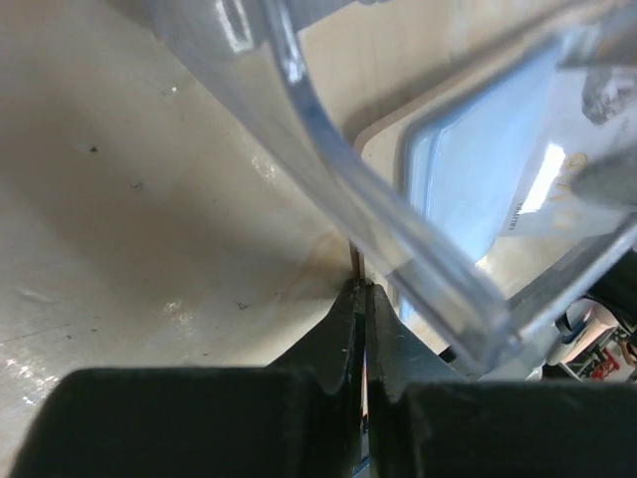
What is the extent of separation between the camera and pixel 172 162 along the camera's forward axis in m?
0.08

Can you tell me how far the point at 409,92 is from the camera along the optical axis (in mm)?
103

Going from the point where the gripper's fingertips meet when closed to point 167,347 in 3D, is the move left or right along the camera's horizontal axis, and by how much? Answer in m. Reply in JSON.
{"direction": "left", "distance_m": 0.054}

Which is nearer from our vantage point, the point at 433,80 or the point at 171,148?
the point at 171,148

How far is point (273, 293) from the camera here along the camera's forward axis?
12.5 centimetres

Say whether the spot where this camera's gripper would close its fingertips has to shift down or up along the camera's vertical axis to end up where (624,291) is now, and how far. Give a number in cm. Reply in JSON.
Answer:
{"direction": "down", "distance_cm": 3.0}

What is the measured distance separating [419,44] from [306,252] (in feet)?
0.20

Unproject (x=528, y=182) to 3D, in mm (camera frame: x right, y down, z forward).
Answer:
(87, -23, 170)

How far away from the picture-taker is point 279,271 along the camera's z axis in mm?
120

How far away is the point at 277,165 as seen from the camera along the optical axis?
0.10m

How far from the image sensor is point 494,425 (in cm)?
3.0

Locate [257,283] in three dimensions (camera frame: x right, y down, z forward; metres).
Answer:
(-0.016, 0.012, 0.118)

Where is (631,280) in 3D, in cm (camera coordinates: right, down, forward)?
(29.2, 3.9, 37.0)

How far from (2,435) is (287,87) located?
0.10 metres

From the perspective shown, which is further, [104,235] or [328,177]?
[328,177]

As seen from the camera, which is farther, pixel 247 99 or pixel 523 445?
pixel 247 99

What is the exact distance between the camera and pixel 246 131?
0.09 m

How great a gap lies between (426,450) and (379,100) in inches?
3.34

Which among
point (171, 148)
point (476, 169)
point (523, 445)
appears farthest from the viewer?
point (476, 169)

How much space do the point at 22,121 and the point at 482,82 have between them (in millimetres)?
102

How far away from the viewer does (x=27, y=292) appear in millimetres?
81

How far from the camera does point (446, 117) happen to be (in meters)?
0.11

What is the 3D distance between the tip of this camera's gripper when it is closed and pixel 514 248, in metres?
0.13

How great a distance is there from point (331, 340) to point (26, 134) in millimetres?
63

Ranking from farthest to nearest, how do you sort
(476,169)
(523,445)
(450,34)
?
(476,169), (450,34), (523,445)

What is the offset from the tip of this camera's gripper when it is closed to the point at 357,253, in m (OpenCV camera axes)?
(-0.003, -0.015, -0.011)

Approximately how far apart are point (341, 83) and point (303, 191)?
0.03 metres
